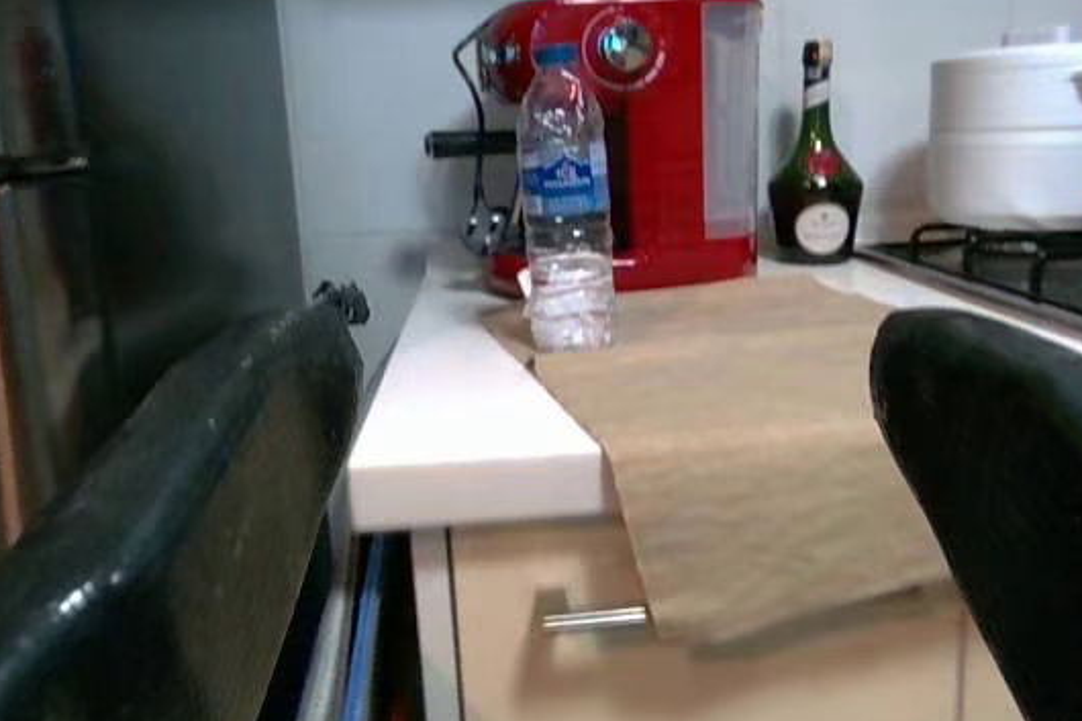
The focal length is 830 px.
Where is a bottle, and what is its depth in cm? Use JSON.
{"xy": [558, 127], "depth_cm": 55.2}
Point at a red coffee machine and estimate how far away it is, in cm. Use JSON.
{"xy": [666, 56], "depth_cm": 71.9}
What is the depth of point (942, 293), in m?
0.739
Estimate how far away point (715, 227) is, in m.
0.764
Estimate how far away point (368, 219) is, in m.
0.949
